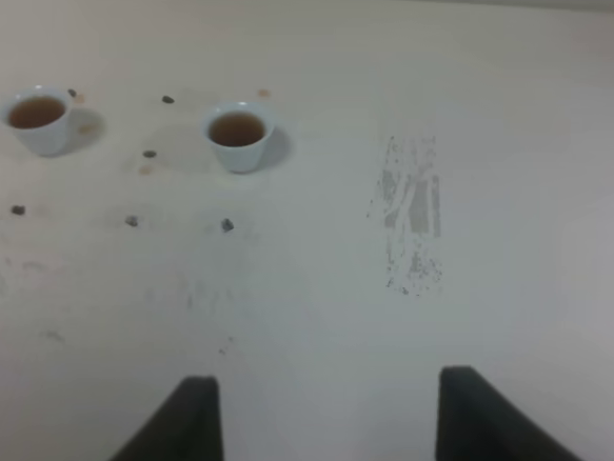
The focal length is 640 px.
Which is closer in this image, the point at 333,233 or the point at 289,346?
the point at 289,346

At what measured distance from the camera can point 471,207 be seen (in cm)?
50.3

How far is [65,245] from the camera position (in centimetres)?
46.4

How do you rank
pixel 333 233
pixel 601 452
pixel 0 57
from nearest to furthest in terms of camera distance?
pixel 601 452 → pixel 333 233 → pixel 0 57

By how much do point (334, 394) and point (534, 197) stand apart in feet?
0.78

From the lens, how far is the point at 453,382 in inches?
4.25

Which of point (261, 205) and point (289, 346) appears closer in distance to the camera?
point (289, 346)

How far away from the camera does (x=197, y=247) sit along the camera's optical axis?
466 millimetres

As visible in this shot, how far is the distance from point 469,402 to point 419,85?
0.54 meters

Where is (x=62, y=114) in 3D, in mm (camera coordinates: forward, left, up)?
(513, 194, 92)

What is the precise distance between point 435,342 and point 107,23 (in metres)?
0.46

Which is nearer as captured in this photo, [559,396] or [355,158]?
[559,396]

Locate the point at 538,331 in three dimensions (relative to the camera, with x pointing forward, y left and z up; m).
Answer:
(0.429, -0.154, -0.067)

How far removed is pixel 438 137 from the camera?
0.56 meters

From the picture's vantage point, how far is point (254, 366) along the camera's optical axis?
0.40 metres

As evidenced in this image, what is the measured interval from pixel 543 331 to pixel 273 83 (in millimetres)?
325

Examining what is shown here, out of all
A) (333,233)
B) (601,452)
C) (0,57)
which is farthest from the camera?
(0,57)

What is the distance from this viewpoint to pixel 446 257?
468 millimetres

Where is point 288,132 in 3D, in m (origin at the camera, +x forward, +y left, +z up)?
(0.555, 0.016, 0.085)

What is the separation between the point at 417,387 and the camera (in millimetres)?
398

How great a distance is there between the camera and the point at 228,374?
1.311 ft

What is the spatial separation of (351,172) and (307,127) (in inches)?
2.57

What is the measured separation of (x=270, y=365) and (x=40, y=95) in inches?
11.44
